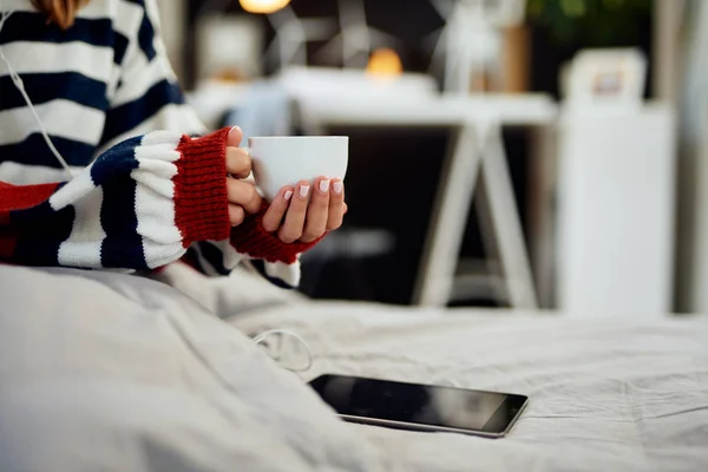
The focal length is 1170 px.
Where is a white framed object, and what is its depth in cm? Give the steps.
Position in the image: (607, 78)
Endpoints: (565, 82), (646, 73)
Span in pixels = √((646 - 565)² + (82 - 73)²) = 81 px
Real span ≈ 20.5 cm
Depth = focal length · real span / span in pixels = 1170 · 20.5 / 81 = 296.1 cm
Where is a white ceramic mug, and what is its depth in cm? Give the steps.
Position in the image: (296, 161)
Endpoints: (253, 165), (348, 152)
Span in pixels = √((348 - 253)² + (165 - 152)²) = 96 px
Real span ≈ 9.0 cm
Depth = focal length · real span / span in pixels = 1170 · 9.0 / 96 = 109.7 cm
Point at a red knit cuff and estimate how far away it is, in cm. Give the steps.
Position in the image: (202, 189)
Endpoints: (201, 240), (204, 136)
Span in pixels = √((204 - 201)² + (240 - 136)²) = 104 px
Real span ≈ 9.4 cm
Depth = focal length · real span / span in pixels = 1170 · 9.4 / 104 = 105.8 cm
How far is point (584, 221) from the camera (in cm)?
290.2
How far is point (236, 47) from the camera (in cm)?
393.7
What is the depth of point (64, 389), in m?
0.88
